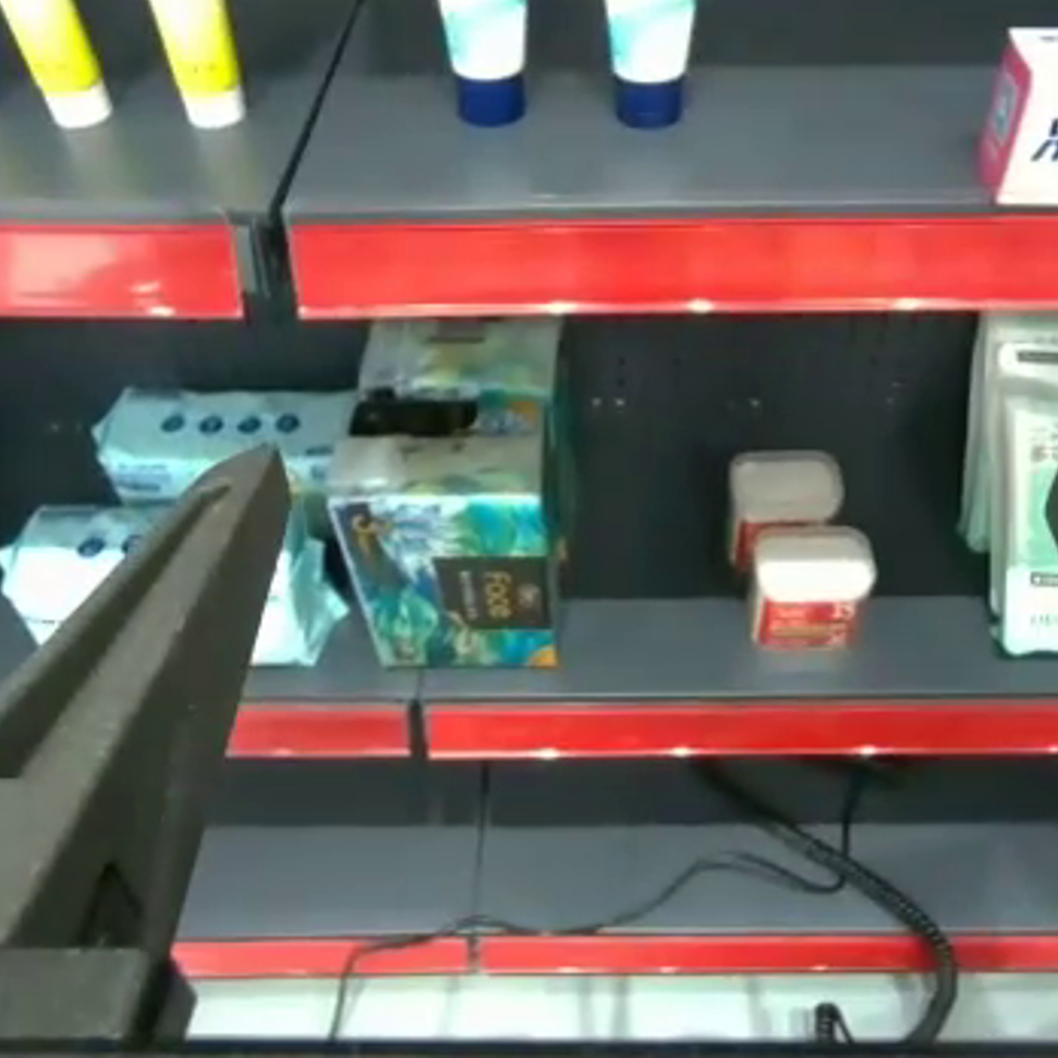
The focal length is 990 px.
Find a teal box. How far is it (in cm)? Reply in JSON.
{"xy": [442, 521], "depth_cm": 60.5}
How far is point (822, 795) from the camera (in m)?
1.033
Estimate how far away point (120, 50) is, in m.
0.535
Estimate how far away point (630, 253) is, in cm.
42.8
